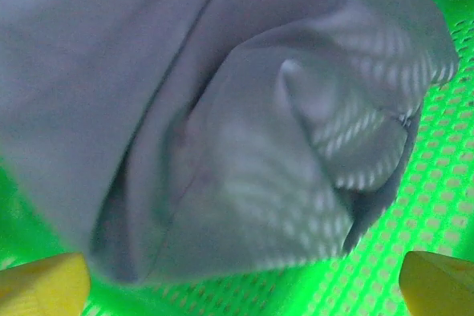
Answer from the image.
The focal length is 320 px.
How far sideways must you move the gripper to be aligned with the lavender-grey skirt? Use a full sentence.
Seen from the wrist camera, the lavender-grey skirt is offset from the fingertips by 1.8 centimeters left.

on the wrist cam picture how far up or down is the lavender-grey skirt from where the fingers aim
Use a full sentence.
The tool-frame vertical offset from the gripper line to the lavender-grey skirt comes out to 1.8 centimeters up.

remaining end effector advance to the lavender-grey skirt? Use a full sentence.
Along the gripper's pointing direction, the lavender-grey skirt lies ahead of the fingertips by 8.0 centimeters.

